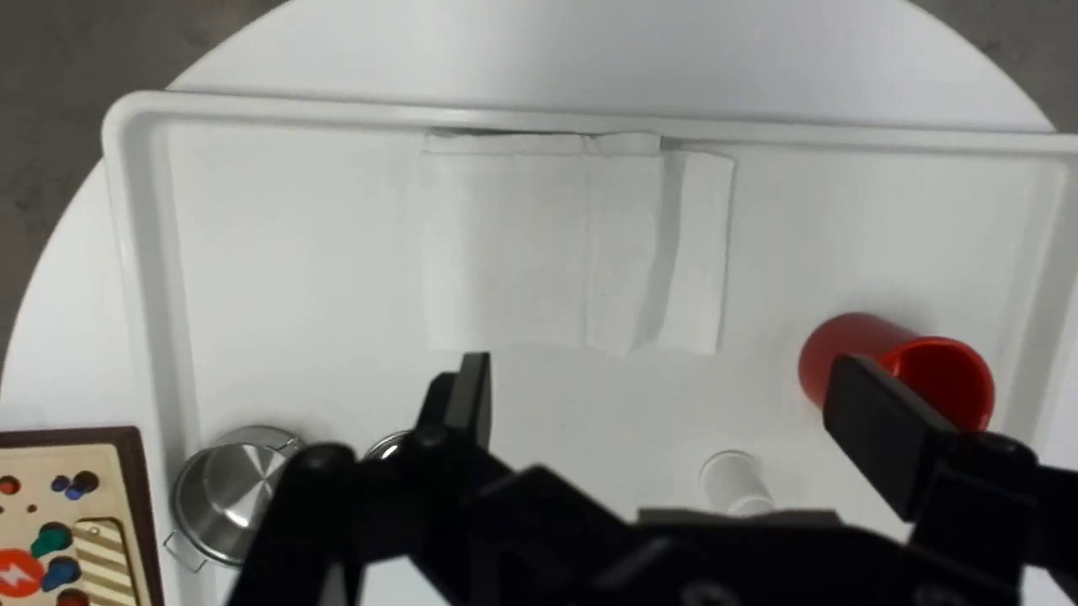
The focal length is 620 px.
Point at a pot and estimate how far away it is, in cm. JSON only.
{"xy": [226, 500], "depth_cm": 45.5}
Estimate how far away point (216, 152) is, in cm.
39.7
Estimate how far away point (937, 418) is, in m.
0.130
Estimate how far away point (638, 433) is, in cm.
46.2
